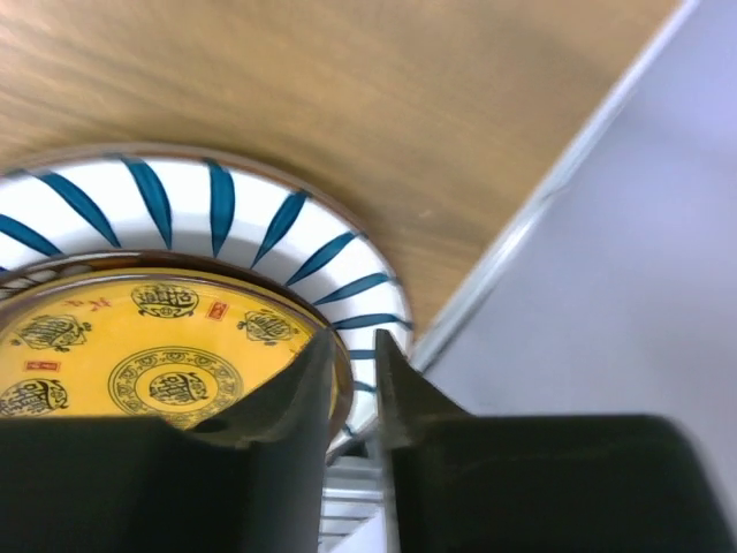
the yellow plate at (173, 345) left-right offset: left 73 mm
